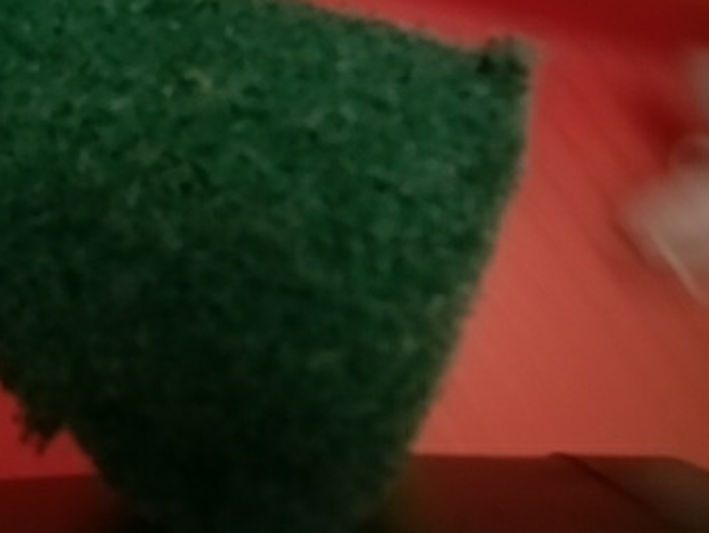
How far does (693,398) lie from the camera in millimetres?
180

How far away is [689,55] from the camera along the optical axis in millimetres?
183

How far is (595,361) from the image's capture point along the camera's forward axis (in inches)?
6.91

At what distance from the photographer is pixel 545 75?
0.177 metres

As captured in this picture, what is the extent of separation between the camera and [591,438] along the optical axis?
174 millimetres

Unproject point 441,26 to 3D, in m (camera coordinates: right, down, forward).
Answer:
(0.022, -0.059, 0.175)

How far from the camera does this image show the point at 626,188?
18.0 cm

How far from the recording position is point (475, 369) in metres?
0.170

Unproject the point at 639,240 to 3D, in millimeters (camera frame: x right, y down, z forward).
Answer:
(69, -6, 180)

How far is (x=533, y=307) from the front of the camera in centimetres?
17.3

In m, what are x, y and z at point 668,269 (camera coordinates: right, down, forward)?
(0.077, 0.001, 0.181)

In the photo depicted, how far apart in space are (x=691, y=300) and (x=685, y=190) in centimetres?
2.7

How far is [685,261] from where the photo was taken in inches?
7.10
